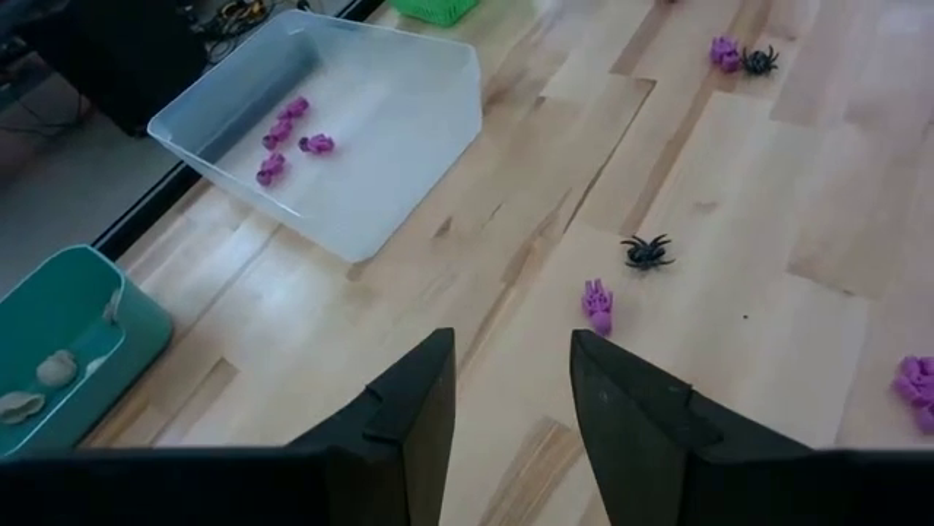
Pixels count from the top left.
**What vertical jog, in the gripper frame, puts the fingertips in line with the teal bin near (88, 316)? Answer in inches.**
down by 4.4 in

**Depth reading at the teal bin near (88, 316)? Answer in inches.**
14.9 in

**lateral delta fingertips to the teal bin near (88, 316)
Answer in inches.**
left by 12.7 in

